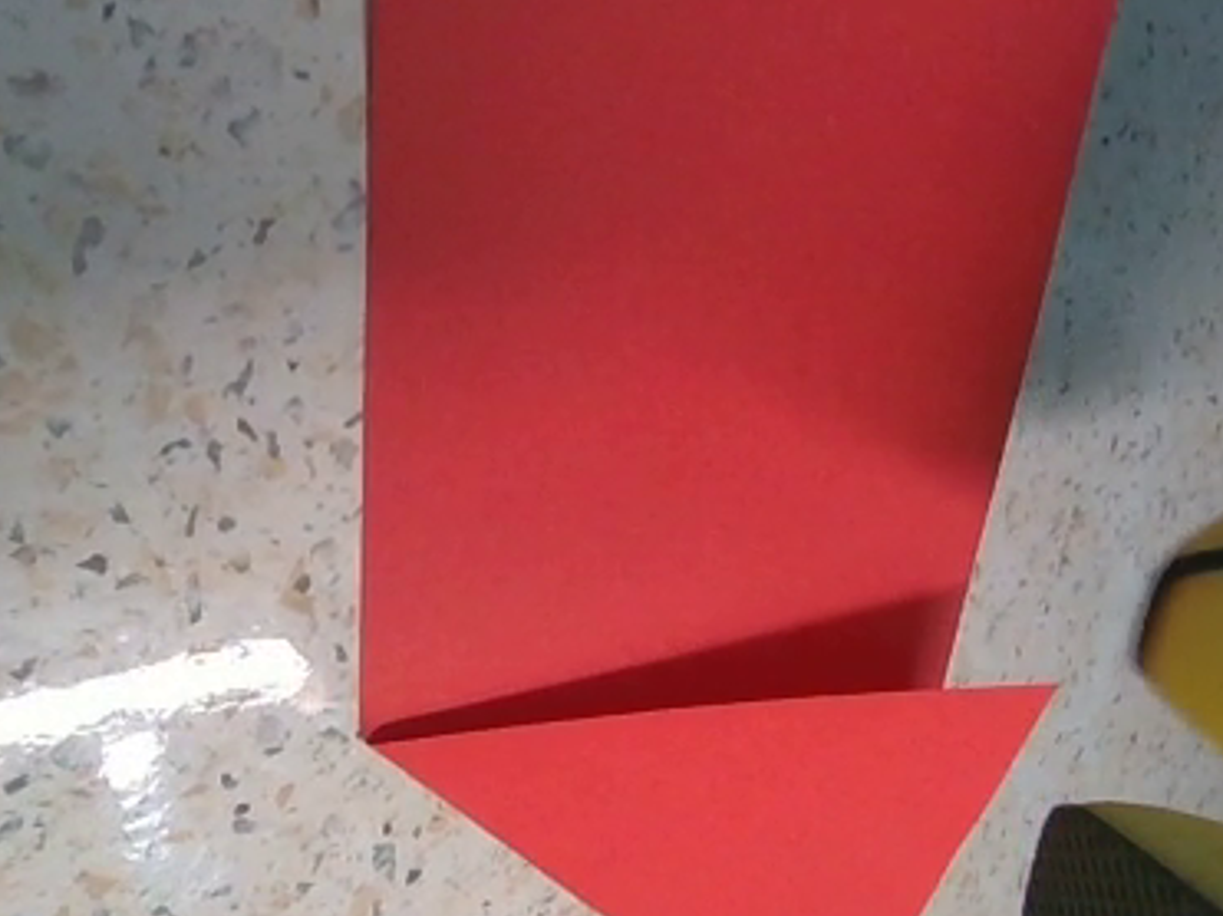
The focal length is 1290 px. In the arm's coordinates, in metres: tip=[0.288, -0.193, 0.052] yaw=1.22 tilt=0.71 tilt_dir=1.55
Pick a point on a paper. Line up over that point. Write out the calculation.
Paper: pixel (736, 77)
Spot straight below the gripper: (178, 657)
Offset right in the image ~ 0.069 m
Offset up in the image ~ 0.054 m
Image right, in the arm's axes = (cos(yaw), sin(yaw)) = (cos(1.22), sin(1.22)) = (0.344, 0.939)
Image up, in the arm's axes = (-sin(yaw), cos(yaw)) = (-0.939, 0.344)
Move = offset right * image right + offset up * image up = 0.069 * (0.344, 0.939) + 0.054 * (-0.939, 0.344) = (-0.027, 0.083) m
New position = tip + move = (0.288, -0.193) + (-0.027, 0.083) = (0.261, -0.110) m
Length of the move = sqrt((-0.027)**2 + 0.083**2) = 0.087 m
Lined up before the move (within 0.02 m)? 0.087 >= 0.02, so no
